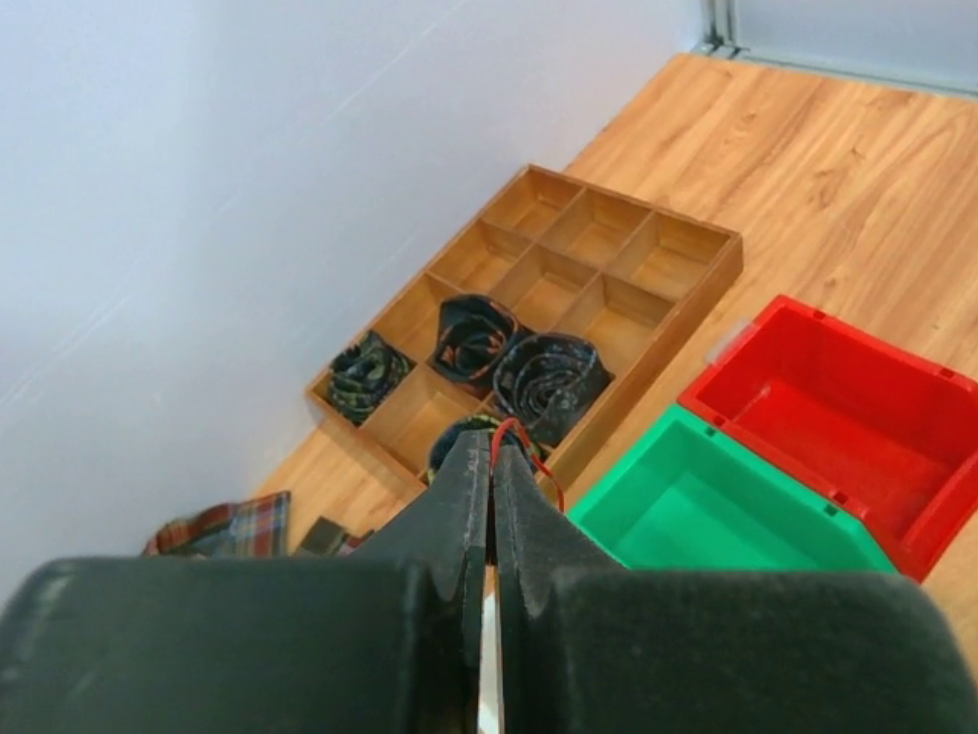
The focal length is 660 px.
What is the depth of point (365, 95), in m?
0.562
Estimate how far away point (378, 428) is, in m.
0.600
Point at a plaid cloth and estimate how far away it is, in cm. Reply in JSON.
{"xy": [239, 528], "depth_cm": 61.9}
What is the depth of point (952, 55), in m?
0.700
